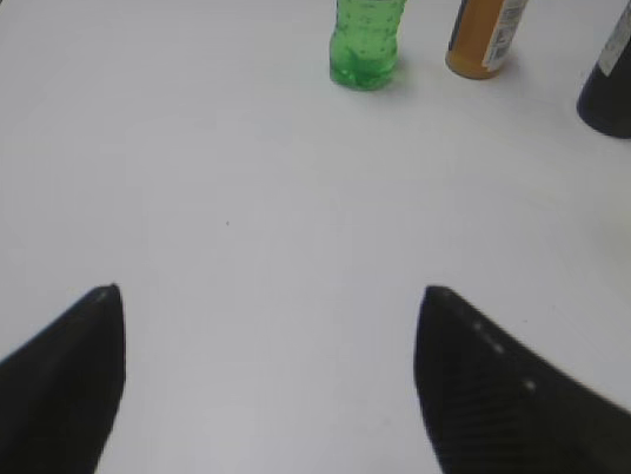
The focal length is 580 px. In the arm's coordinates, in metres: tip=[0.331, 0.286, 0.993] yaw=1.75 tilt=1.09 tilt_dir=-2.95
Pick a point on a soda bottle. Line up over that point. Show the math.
Soda bottle: pixel (371, 8)
Where the gripper would land: below the picture
Offset right in the picture ≈ 0.079 m
Offset up in the picture ≈ 0.323 m
Picture right, in the arm's axes = (cos(yaw), sin(yaw)) = (cos(1.75), sin(1.75)) = (-0.178, 0.984)
Picture up, in the arm's axes = (-sin(yaw), cos(yaw)) = (-0.984, -0.178)
Move = offset right × picture right + offset up × picture up = 0.079 × (-0.178, 0.984) + 0.323 × (-0.984, -0.178) = (-0.332, 0.020) m
New position = tip + move = (0.331, 0.286) + (-0.332, 0.020) = (-0.001, 0.306) m
Length of the move = √((-0.332)² + 0.020²) = 0.333 m
Lined up before moving (within 0.02 m)? 0.333 ≥ 0.02, so no
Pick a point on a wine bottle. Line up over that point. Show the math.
Wine bottle: pixel (608, 86)
Where the gripper would land: below the picture
Offset right in the picture ≈ 0.257 m
Offset up in the picture ≈ 0.289 m
Picture right, in the arm's axes = (cos(yaw), sin(yaw)) = (cos(1.75), sin(1.75)) = (-0.178, 0.984)
Picture up, in the arm's axes = (-sin(yaw), cos(yaw)) = (-0.984, -0.178)
Move = offset right × picture right + offset up × picture up = 0.257 × (-0.178, 0.984) + 0.289 × (-0.984, -0.178) = (-0.330, 0.201) m
New position = tip + move = (0.331, 0.286) + (-0.330, 0.201) = (0.001, 0.487) m
Length of the move = √((-0.330)² + 0.201²) = 0.386 m
Lined up before moving (within 0.02 m)? 0.386 ≥ 0.02, so no
